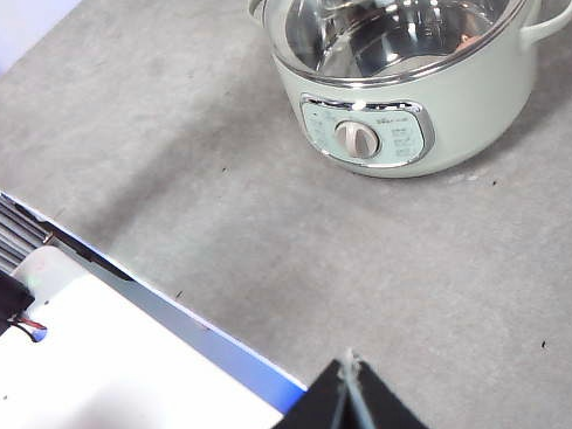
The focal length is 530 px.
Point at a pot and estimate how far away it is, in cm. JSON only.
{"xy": [405, 81], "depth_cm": 40.3}
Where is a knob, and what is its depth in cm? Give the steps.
Position in the image: (360, 142)
Endpoints: (344, 122), (373, 156)
Size in the image = sqrt((373 - 344)**2 + (156 - 122)**2) = 45 px
Actual size ~ 3.8 cm
Depth = focal length * actual size / size in the image = 530 * 3.8 / 45 = 44.8 cm
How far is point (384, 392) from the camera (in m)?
0.109
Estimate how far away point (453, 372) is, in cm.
42.1
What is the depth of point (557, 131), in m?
0.502
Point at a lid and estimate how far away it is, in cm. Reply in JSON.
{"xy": [345, 37], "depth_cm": 53.1}
